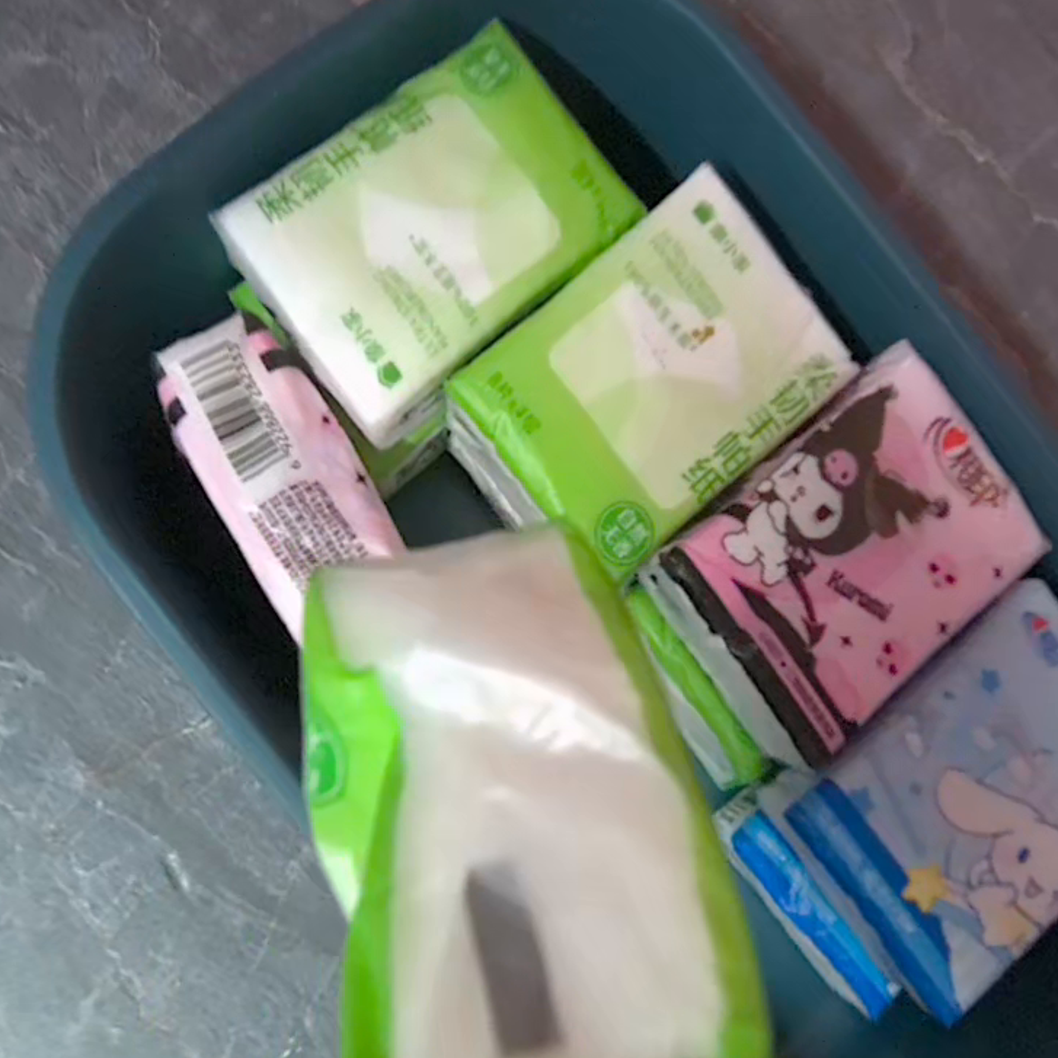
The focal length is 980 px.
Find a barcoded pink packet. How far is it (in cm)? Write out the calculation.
Position in the image: (252, 421)
Opposite edges: (211, 504), (339, 427)
Span in pixels = sqrt((339 - 211)**2 + (504 - 427)**2) = 149 px
Real span ~ 2.9 cm
Distance from the camera = focal length * real span / span in pixels = 980 * 2.9 / 149 = 19.1 cm
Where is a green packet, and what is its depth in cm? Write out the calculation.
Position in the image: (553, 978)
Opposite edges: (342, 999), (751, 950)
Span in pixels = sqrt((751 - 342)**2 + (999 - 950)**2) = 412 px
Real span ~ 2.6 cm
Distance from the camera = focal length * real span / span in pixels = 980 * 2.6 / 412 = 6.2 cm
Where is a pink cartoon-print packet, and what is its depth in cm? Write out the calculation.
Position in the image: (863, 542)
Opposite edges: (730, 669), (983, 440)
Span in pixels = sqrt((983 - 730)**2 + (669 - 440)**2) = 341 px
Real span ~ 7.3 cm
Distance from the camera = focal length * real span / span in pixels = 980 * 7.3 / 341 = 21.0 cm
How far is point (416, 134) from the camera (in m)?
0.20
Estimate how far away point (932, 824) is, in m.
0.20
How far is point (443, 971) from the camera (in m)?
0.06
